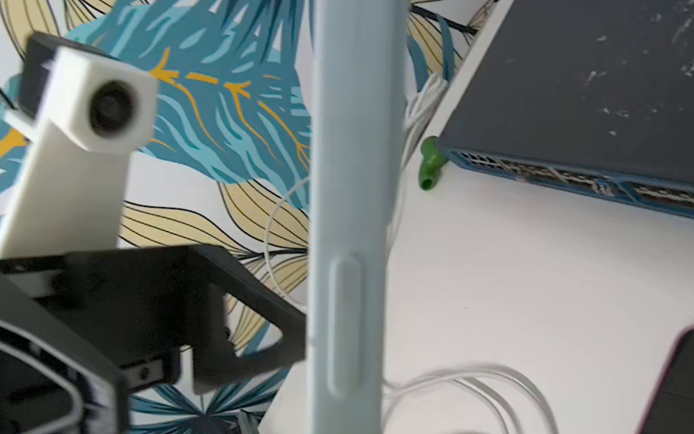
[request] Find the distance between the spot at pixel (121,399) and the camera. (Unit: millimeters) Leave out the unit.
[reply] 139
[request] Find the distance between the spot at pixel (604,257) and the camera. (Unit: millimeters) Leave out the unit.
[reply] 370
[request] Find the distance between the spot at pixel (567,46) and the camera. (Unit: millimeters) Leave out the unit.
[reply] 445
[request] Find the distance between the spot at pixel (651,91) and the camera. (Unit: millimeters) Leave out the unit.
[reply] 351
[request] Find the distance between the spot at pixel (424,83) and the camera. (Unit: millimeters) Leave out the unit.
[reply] 751
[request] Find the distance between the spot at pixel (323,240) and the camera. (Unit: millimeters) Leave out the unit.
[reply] 61
